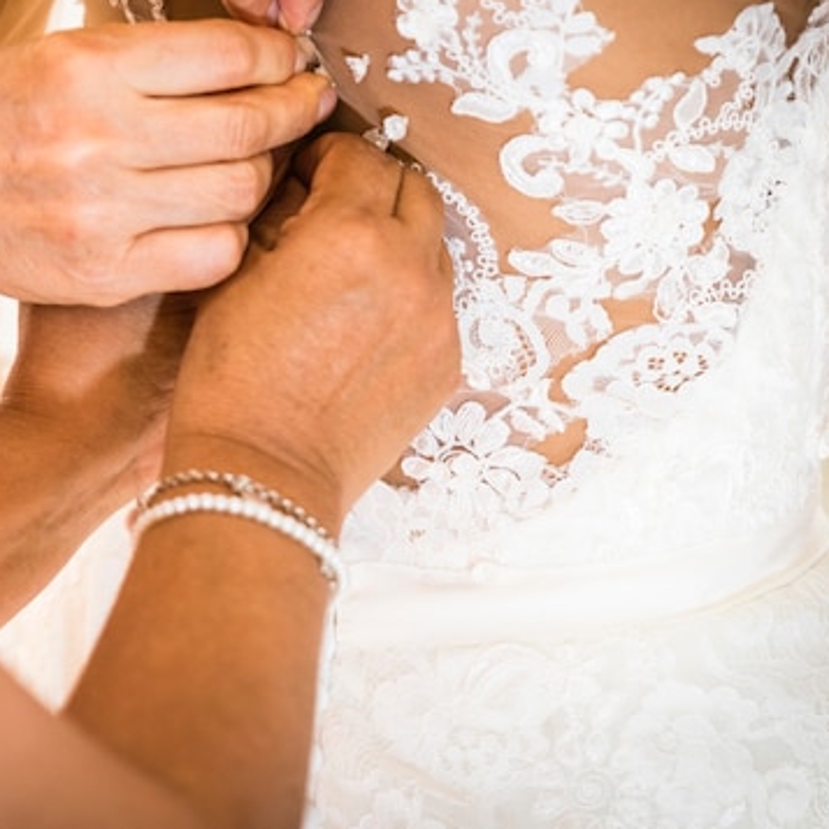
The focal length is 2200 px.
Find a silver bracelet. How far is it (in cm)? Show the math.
Position in the image: (244, 514)
Opposite edges: (142, 505), (337, 551)
Apparent size = sqrt((337 - 142)^2 + (551 - 505)^2) = 200 px
Actual size: about 5.0 cm
Distance from the camera = focal length * actual size / apparent size = 2200 * 5.0 / 200 = 55.0 cm
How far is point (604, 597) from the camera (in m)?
0.68
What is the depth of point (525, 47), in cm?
60.3
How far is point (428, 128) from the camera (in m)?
0.63
